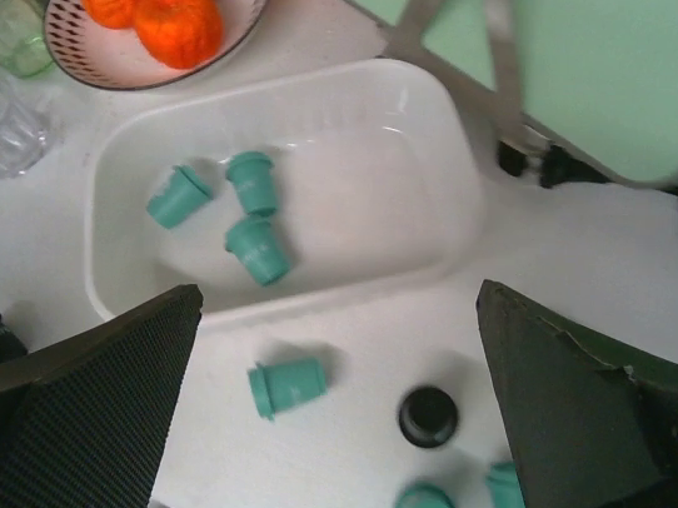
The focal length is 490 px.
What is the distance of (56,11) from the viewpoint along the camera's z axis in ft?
1.406

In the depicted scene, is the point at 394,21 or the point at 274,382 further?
the point at 394,21

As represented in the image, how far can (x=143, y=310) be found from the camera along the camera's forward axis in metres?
0.119

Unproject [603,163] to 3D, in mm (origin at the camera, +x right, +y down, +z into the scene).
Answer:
(163, -56, 300)

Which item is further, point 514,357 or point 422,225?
point 422,225

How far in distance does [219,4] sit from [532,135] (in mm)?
309

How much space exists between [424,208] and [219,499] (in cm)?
23.4

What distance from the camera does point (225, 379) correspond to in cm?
32.7

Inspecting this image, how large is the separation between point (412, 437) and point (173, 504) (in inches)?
5.98

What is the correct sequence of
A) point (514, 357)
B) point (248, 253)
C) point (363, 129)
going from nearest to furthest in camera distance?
point (514, 357) → point (248, 253) → point (363, 129)

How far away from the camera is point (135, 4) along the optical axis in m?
0.414

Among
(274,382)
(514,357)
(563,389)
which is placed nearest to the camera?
(563,389)

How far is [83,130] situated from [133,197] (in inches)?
4.16

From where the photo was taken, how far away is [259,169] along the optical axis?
352 mm

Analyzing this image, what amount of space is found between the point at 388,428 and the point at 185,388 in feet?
0.444

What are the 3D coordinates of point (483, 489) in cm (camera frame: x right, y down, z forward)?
(8.4, 13.7, 28.8)

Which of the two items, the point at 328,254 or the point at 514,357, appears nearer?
the point at 514,357

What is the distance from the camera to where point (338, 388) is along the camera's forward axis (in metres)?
0.318

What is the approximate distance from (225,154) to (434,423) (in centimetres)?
24.9

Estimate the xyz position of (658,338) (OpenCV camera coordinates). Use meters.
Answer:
(0.201, 0.053, 0.308)

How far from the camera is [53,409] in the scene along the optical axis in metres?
0.078

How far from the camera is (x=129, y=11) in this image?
1.367 ft

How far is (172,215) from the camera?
0.356 metres
